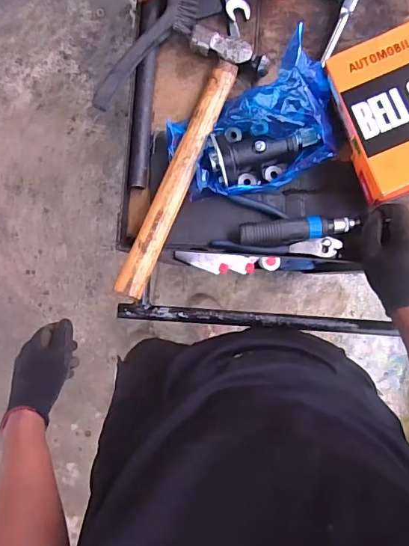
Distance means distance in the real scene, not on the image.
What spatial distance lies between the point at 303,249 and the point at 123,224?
25.3 centimetres

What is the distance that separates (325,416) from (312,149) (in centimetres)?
35.9

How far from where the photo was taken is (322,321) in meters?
0.613

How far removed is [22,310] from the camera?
56.29 inches

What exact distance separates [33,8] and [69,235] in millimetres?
752

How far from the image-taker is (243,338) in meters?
0.561

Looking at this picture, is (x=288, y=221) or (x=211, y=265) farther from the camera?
(x=211, y=265)

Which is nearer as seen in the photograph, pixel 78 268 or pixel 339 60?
pixel 339 60

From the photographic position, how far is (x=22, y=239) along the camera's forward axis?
144.3cm

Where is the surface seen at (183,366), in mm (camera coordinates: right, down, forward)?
(-25, 112, 537)

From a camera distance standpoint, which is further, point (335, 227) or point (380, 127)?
point (335, 227)

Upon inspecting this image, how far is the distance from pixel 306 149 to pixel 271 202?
0.086 meters

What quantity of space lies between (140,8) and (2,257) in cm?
105.7

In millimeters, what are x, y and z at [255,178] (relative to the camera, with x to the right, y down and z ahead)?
(73, -135, 617)

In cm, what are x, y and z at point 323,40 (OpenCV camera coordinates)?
(17.5, -34.2, 62.5)

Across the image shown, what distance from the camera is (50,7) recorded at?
55.50 inches

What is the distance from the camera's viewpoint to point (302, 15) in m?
0.624

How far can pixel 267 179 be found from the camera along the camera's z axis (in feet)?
2.007

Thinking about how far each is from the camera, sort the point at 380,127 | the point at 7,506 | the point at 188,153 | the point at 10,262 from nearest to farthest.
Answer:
the point at 7,506, the point at 380,127, the point at 188,153, the point at 10,262

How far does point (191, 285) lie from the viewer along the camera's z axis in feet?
4.700

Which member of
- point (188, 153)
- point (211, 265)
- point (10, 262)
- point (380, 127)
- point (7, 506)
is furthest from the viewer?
point (10, 262)

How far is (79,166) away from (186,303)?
0.574 meters

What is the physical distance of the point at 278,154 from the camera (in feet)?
1.892
